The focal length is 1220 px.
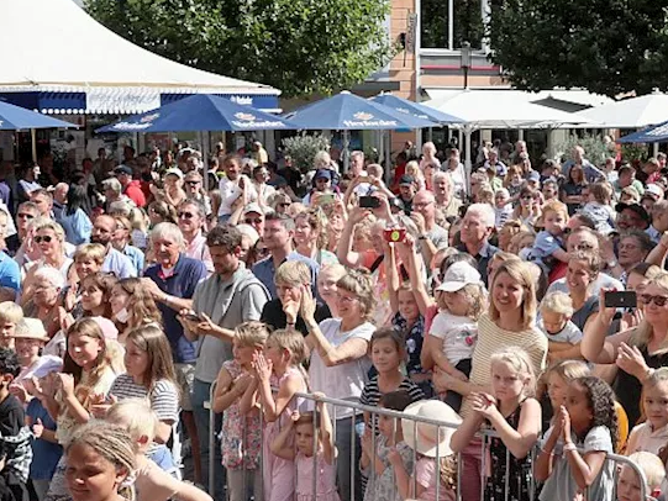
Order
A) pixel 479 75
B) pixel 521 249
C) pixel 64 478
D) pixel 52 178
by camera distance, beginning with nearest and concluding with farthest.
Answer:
1. pixel 64 478
2. pixel 521 249
3. pixel 52 178
4. pixel 479 75

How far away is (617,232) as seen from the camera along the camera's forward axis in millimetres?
8834

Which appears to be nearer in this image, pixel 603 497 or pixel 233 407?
pixel 603 497

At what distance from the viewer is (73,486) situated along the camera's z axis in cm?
408

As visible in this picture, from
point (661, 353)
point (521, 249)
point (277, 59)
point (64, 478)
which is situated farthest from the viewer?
point (277, 59)

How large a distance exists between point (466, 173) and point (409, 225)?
1030 centimetres

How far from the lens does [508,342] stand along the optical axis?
6063mm

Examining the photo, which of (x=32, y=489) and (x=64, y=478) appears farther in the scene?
(x=32, y=489)

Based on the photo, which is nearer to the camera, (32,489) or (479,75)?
(32,489)

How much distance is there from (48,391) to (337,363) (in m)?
1.44

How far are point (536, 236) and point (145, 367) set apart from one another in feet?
13.4

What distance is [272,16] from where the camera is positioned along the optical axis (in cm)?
2656

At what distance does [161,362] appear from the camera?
19.4 feet

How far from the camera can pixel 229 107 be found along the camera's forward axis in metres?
15.4

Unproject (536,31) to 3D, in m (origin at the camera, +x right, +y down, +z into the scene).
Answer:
(4.80, -5.19, 28.62)

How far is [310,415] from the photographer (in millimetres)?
5852

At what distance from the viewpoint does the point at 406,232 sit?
7753 mm

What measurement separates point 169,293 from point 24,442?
2352mm

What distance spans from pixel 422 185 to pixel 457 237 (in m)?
2.50

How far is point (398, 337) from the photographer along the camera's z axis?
6.05 m

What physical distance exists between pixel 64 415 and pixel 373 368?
1598mm

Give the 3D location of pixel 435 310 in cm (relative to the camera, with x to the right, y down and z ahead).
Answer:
(59, 35, 711)

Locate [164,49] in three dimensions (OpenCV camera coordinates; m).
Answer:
(-3.77, -4.48, 27.29)
